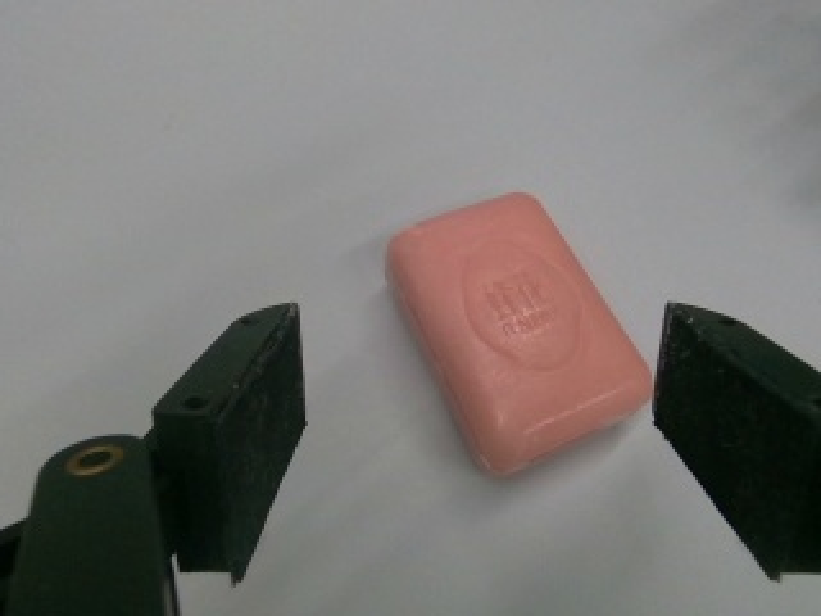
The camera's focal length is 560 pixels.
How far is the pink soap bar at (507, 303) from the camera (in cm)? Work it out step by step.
Real span: about 7.5 cm
Opposite edges: (462, 210), (575, 441)
Span in the image = sqrt((575 - 462)^2 + (441 - 210)^2) = 257 px
Depth = focal length * real span / span in the image = 560 * 7.5 / 257 = 16.3 cm
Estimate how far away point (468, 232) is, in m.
0.168
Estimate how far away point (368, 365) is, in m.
0.175
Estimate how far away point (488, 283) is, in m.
0.161
